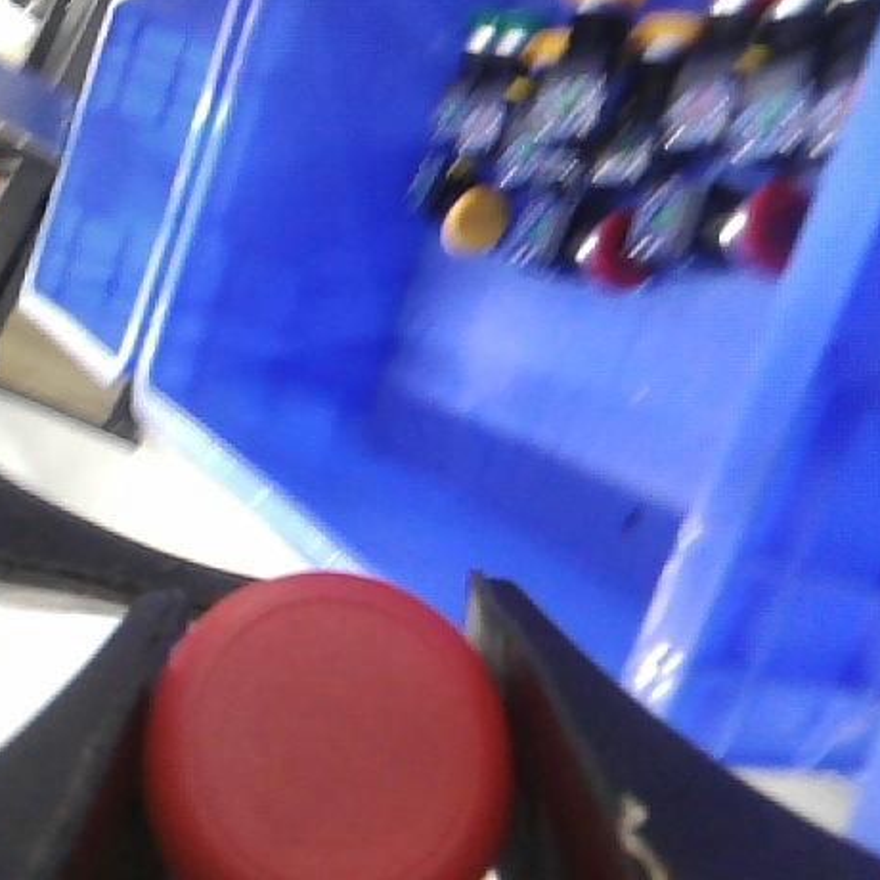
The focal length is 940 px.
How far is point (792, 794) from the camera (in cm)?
25.9
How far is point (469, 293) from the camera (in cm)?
58.1
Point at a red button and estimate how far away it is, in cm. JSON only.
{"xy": [326, 737], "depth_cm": 9.3}
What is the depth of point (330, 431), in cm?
63.3
